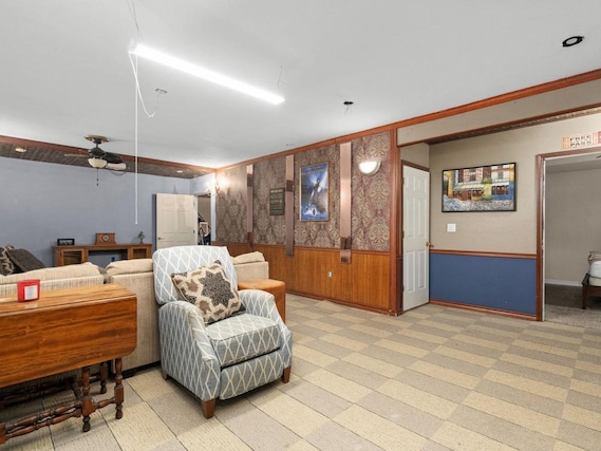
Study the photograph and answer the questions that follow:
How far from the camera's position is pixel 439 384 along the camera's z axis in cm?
231

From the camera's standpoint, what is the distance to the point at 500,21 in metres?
2.05

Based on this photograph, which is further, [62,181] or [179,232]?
[179,232]

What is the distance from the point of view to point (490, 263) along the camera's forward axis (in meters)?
4.28

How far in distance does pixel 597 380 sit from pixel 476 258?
2.15m

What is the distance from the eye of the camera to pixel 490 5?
1905mm

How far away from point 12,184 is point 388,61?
6629mm

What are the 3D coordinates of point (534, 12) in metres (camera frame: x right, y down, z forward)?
(1.44, -1.32, 1.97)

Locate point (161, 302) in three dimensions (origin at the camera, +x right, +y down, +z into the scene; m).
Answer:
(-1.06, 0.58, 2.31)

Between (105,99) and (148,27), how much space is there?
5.35ft

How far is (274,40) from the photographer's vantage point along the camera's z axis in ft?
7.24

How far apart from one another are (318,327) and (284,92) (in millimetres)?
2561

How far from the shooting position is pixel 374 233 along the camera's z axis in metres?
4.29

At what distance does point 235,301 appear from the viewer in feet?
7.82

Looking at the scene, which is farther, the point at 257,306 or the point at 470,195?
the point at 470,195

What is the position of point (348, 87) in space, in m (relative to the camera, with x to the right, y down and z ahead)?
(0.45, -1.32, 2.99)

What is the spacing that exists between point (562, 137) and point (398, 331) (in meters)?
3.06

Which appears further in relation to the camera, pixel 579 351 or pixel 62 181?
pixel 62 181

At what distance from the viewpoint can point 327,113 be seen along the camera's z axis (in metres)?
3.69

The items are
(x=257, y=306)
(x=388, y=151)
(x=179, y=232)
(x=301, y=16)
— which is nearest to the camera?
(x=301, y=16)

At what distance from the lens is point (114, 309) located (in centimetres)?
175

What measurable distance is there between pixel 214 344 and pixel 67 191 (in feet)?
19.8

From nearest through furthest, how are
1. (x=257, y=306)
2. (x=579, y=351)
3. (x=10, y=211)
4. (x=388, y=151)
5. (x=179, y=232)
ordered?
(x=257, y=306) → (x=579, y=351) → (x=388, y=151) → (x=10, y=211) → (x=179, y=232)
